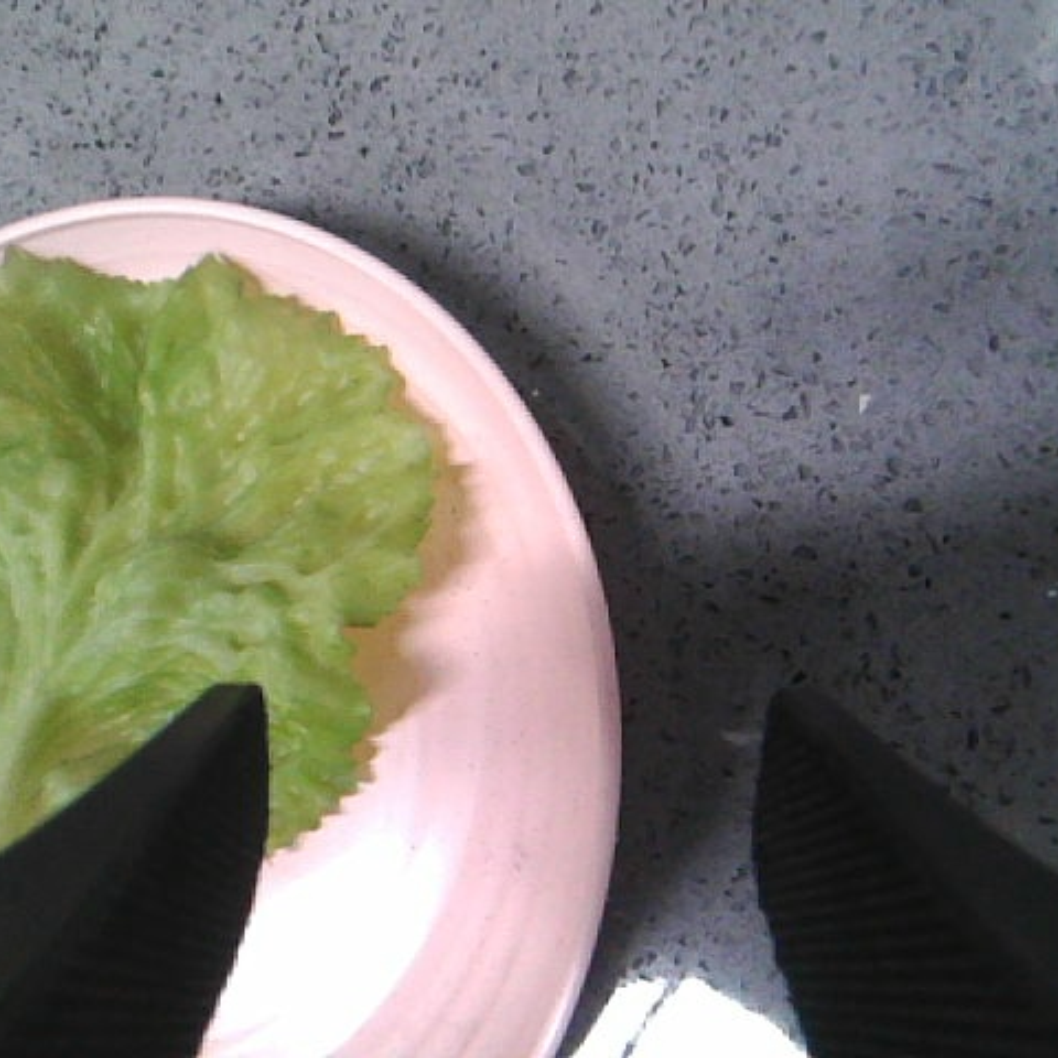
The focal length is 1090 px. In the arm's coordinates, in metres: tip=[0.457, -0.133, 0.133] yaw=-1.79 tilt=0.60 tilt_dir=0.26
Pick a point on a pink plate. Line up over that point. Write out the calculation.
Pink plate: pixel (424, 926)
Spot straight below the gripper: (611, 741)
Gap right in the picture ~ -0.036 m
Gap up in the picture ~ -0.033 m
Picture right, in the arm's axes = (cos(yaw), sin(yaw)) = (cos(-1.79), sin(-1.79)) = (-0.217, -0.976)
Picture up, in the arm's axes = (-sin(yaw), cos(yaw)) = (0.976, -0.217)
Move = gap right * picture right + gap up * picture up = -0.036 * (-0.217, -0.976) + (-0.033) * (0.976, -0.217) = (-0.024, 0.042) m
Target = tip + move = (0.457, -0.133) + (-0.024, 0.042) = (0.433, -0.091) m
Length of the move = sqrt((-0.024)**2 + 0.042**2) = 0.048 m
Lined up before the move (within 0.02 m)? 0.048 >= 0.02, so no
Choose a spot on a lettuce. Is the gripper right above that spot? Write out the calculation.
Lettuce: pixel (195, 463)
Spot straight below the gripper: (611, 741)
Gap right in the picture ~ -0.078 m
Gap up in the picture ~ 0.047 m
Picture right, in the arm's axes = (cos(yaw), sin(yaw)) = (cos(-1.79), sin(-1.79)) = (-0.217, -0.976)
Picture up, in the arm's axes = (-sin(yaw), cos(yaw)) = (0.976, -0.217)
Move = gap right * picture right + gap up * picture up = -0.078 * (-0.217, -0.976) + 0.047 * (0.976, -0.217) = (0.063, 0.066) m
Target = tip + move = (0.457, -0.133) + (0.063, 0.066) = (0.520, -0.067) m
Length of the move = sqrt(0.063**2 + 0.066**2) = 0.091 m
Lined up (within 0.02 m)? 0.091 >= 0.02, so no
